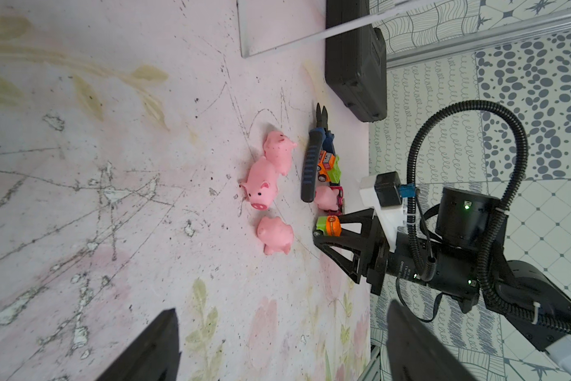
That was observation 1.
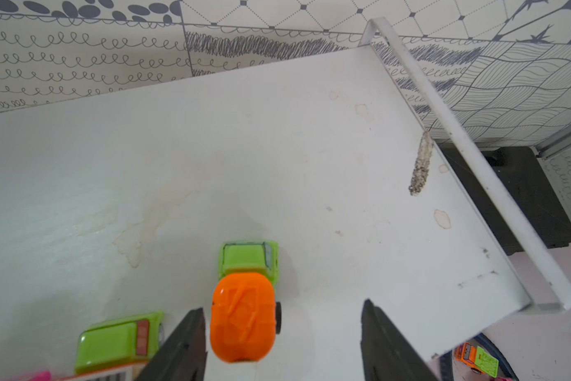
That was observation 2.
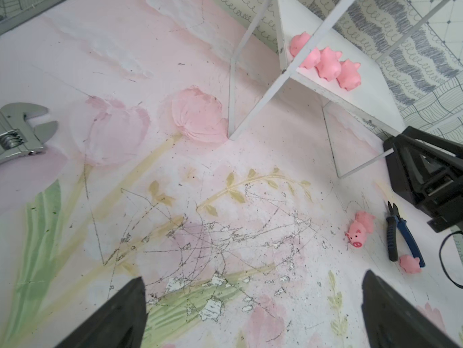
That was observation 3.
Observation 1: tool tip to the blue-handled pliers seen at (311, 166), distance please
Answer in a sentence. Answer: The distance from the fingertips to the blue-handled pliers seen at (311, 166) is 12.0 inches.
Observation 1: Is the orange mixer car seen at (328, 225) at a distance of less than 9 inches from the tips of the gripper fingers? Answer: No
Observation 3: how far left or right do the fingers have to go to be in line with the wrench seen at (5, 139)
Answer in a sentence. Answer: The side-to-side move that centers the gripper on the wrench seen at (5, 139) is 9.8 inches left.
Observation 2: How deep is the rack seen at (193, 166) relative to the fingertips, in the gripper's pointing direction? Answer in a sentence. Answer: The approach-axis offset between the TCP and the rack seen at (193, 166) is 3.4 inches.
